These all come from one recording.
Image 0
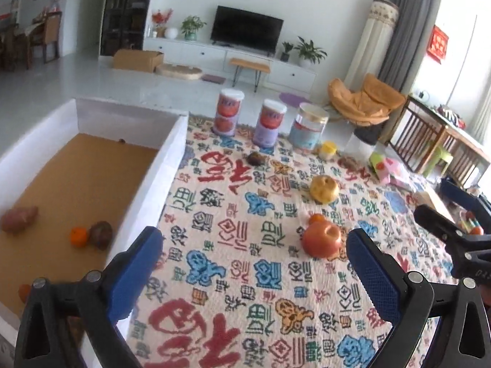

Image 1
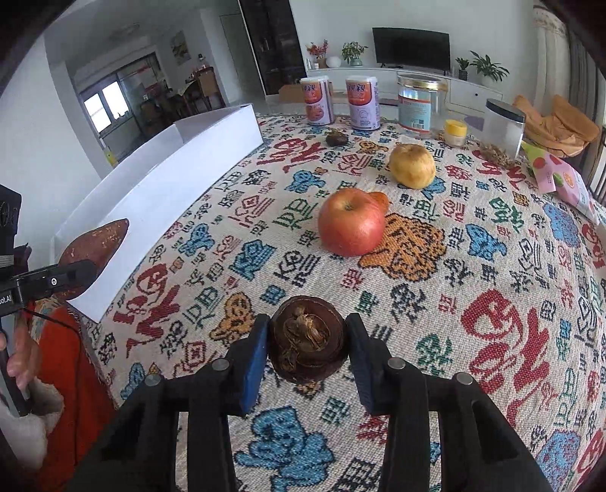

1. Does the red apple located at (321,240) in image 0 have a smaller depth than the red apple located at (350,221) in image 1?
No.
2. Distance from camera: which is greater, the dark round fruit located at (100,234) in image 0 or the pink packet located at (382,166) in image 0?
pink packet
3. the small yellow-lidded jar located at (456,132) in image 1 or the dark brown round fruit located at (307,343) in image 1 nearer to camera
dark brown round fruit
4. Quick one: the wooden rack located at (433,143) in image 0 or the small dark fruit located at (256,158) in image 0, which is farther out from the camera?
wooden rack
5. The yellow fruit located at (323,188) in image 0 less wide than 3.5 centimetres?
No.
